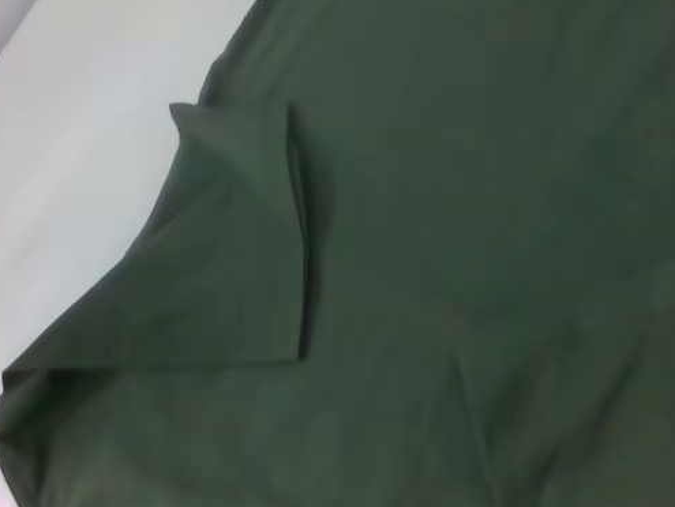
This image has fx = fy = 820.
distance from the spot at pixel [318, 217] to the folded sleeve at [232, 254] in m? Round it. Reply in plain English.
Around 0.06m, point to point.
In terms of depth, which comes first from the camera: the spot at pixel [244, 495] or the spot at pixel [243, 131]? Reply in plain English.
The spot at pixel [244, 495] is the nearer one.
How much is the distance from the spot at pixel [547, 371] to the spot at pixel [36, 34] in m? Round it. Reply in plain English.
0.61m
